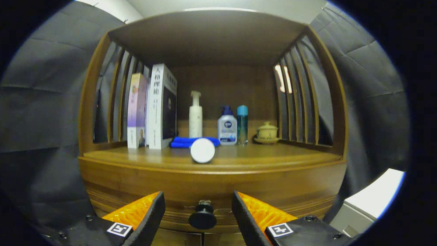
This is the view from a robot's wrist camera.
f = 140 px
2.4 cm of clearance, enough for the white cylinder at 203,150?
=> No.
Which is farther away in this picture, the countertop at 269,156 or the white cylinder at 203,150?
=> The countertop.
